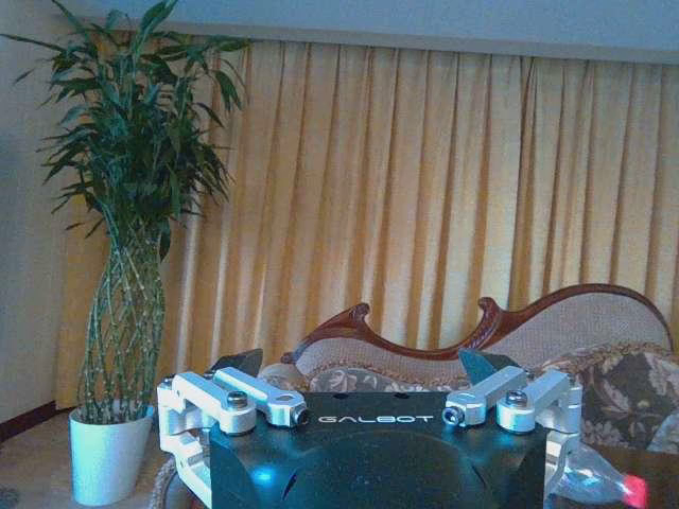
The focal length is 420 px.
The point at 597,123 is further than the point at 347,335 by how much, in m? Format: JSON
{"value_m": 0.53}
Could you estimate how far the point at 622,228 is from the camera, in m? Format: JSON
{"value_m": 2.38}
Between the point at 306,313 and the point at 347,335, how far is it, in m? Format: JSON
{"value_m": 0.62}
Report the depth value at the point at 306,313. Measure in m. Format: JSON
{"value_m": 2.44}
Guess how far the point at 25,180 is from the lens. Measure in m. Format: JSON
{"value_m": 2.17}
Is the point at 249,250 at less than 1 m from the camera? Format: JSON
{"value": false}
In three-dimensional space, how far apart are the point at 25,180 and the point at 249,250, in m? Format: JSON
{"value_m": 1.21}
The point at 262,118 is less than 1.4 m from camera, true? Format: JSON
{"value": false}
